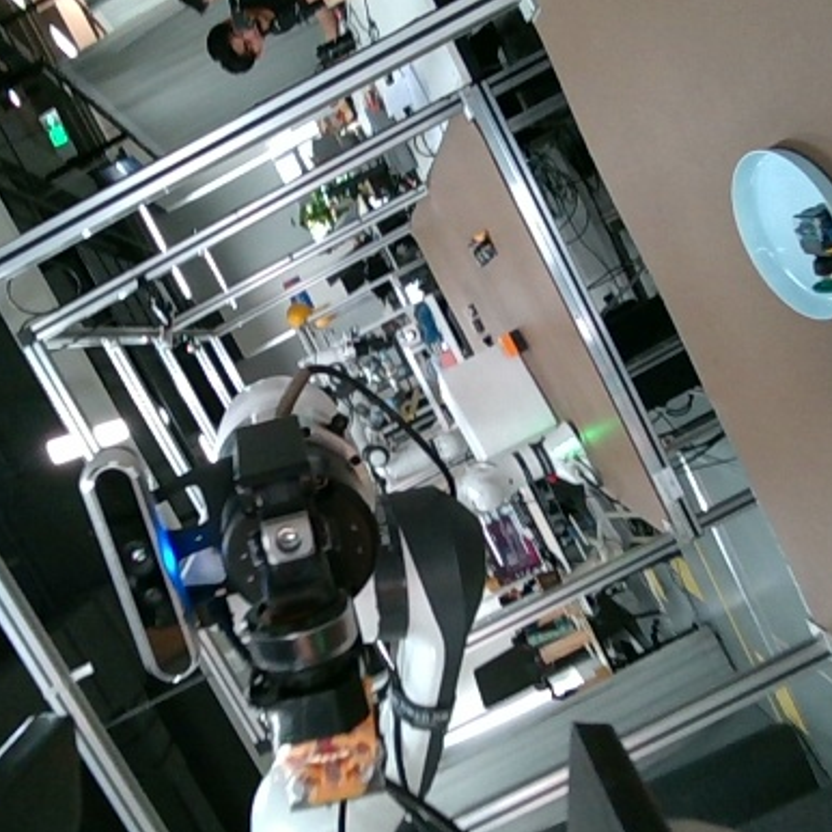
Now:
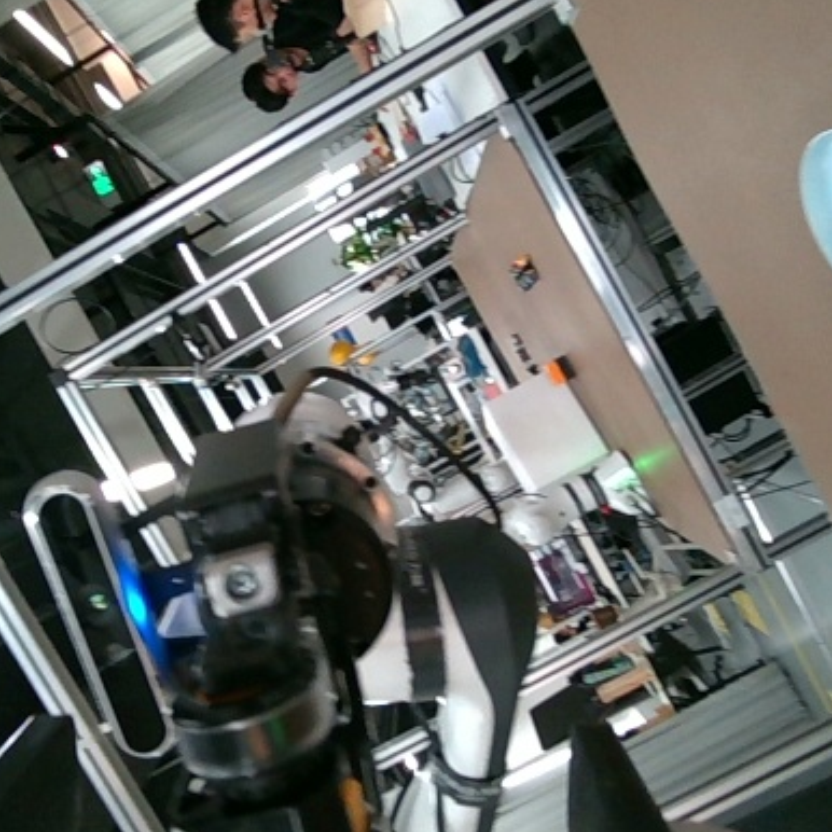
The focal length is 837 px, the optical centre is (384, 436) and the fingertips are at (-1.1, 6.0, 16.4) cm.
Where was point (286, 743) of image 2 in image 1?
[326, 649]
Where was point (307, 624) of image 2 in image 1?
[329, 569]
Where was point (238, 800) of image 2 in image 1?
[292, 687]
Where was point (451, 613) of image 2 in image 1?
[413, 567]
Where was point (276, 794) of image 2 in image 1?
[320, 682]
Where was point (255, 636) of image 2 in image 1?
[296, 578]
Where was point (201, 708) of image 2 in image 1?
[268, 624]
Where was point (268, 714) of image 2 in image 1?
[314, 629]
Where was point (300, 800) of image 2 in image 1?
[337, 686]
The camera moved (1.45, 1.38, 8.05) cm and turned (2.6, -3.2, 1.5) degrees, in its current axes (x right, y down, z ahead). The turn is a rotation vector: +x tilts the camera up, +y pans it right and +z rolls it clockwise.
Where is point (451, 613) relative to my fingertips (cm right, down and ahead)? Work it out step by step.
Match in image 1: (413, 567)
Lens distortion: small
Without the rotation = (413, 567) rotated by (-2.6, 3.2, -1.5) degrees = (464, 605)
Parallax in x = 464 - 451 = 13 px
Pixels from centre = 464 - 384 = 80 px
Depth = (focal length × move right - pixels from centre × move ahead) / parallax = (837 × 1.45 - 80 × 8.05) / 13 = (1213.65 - 644) / 13 = 569.65 / 13 = 43.8 cm
Right of the camera = (x - centre x) × depth / focal length = (451 - 384) × 43.8 / 837 = 3.5 cm
Down from the camera = (y - centre y) × depth / focal length = (613 - 436) × 43.8 / 837 = 9.3 cm
From the fingertips = (right, down, depth) - fingertips = (3.5, 9.3, 43.8) - (-1.1, 6.0, 16.4) = (4.6, 3.3, 27.4) cm
Between the fingers? no
